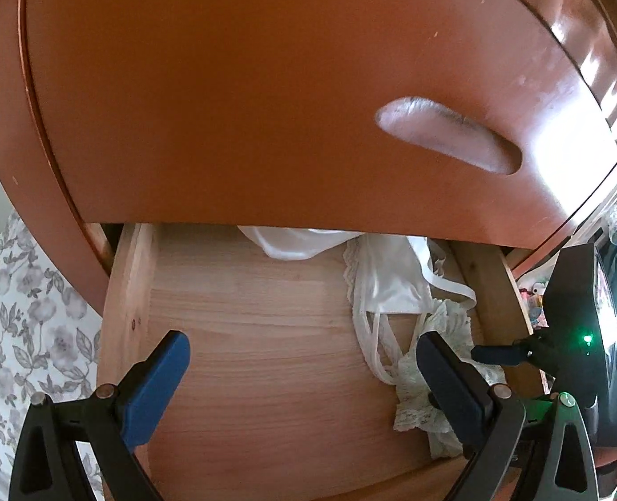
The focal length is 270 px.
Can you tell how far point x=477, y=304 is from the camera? About 0.274 metres.
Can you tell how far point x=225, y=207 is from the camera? About 0.129 metres.
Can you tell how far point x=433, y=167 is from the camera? About 0.122 metres.
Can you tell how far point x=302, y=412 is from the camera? About 0.185 metres.
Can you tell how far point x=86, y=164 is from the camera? About 0.088 metres.
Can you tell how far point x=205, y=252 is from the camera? About 0.238 metres.
